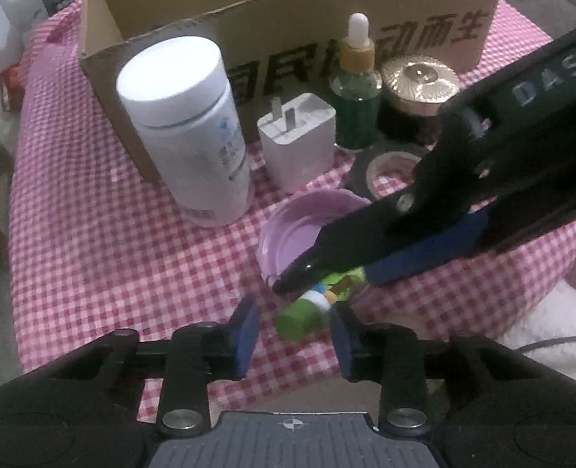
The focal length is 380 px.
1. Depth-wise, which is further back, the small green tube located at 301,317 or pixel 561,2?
pixel 561,2
